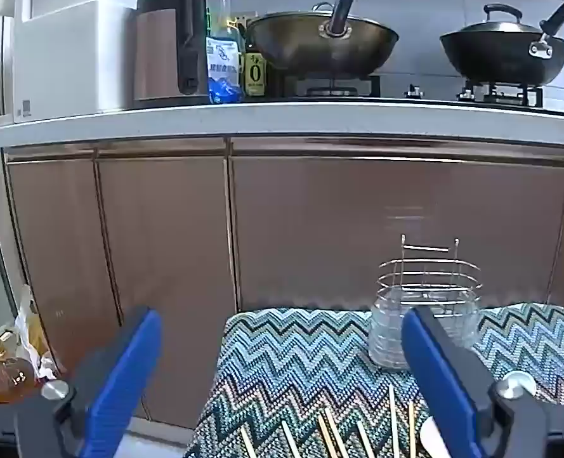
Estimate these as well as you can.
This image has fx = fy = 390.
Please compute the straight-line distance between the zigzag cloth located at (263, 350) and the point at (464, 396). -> It's about 49.5 centimeters.
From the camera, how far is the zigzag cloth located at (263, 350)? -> It's 54.5 centimeters away.
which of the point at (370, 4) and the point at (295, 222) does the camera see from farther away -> The point at (370, 4) is more distant.
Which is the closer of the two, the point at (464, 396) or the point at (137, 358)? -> Going with the point at (464, 396).
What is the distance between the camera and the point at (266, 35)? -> I'd say 72.1 centimeters.
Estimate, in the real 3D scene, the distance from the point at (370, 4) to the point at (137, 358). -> My estimate is 115.8 centimeters.
